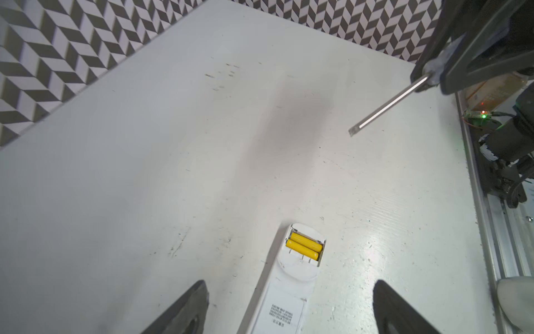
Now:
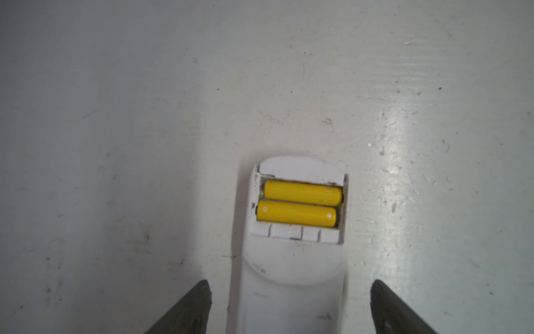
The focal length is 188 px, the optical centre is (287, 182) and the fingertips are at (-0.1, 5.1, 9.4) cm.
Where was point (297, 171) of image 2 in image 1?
[307, 232]
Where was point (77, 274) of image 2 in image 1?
[189, 246]
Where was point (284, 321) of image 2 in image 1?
[285, 295]
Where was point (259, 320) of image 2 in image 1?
[274, 292]
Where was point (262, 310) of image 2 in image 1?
[277, 286]
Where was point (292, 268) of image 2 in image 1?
[295, 269]
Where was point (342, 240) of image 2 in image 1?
[318, 266]
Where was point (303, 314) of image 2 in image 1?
[294, 294]
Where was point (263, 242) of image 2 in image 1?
[286, 255]
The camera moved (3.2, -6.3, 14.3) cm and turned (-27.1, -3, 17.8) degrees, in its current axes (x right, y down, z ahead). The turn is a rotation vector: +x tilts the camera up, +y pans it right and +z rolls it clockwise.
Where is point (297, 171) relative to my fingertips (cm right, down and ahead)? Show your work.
Same point in image 1: (307, 232)
Lens distortion: small, but non-square pixels can throw off triangulation
Estimated depth ≈ 10.6 cm
Right of the camera = (x - centre x) × depth / focal length = (297 - 287) × 10.6 / 188 = 0.6 cm
Down from the camera = (y - centre y) × depth / focal length = (171 - 182) × 10.6 / 188 = -0.6 cm
From the fingertips = (right, down, depth) - fingertips = (0.6, -0.6, 10.6) - (-0.1, 5.1, 9.4) = (0.7, -5.7, 1.2) cm
Would closing now pinch that exact spot? no
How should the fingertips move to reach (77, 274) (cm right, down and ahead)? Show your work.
Same point in image 1: (189, 246)
Lens distortion: small
Corrected for the turn = (189, 246) rotated by (27.1, 3, -17.8) degrees = (216, 178)
Disparity in x = 216 - 77 = 139 px
Pixels from centre = 216 - 287 = -71 px
Depth = (focal length × move right - pixels from centre × move ahead) / disparity = (188 × 3.2 - (-71) × 14.3) / 139 = (601.6 - (-1015.3)) / 139 = 1616.9 / 139 = 11.6 cm
Right of the camera ≈ -13.1 cm
Down from the camera ≈ 5.3 cm
From the fingertips = (right, down, depth) - fingertips = (-13.1, 5.3, 11.6) - (-0.1, 5.1, 9.4) = (-13.0, 0.2, 2.2) cm
Would closing now pinch that exact spot? no
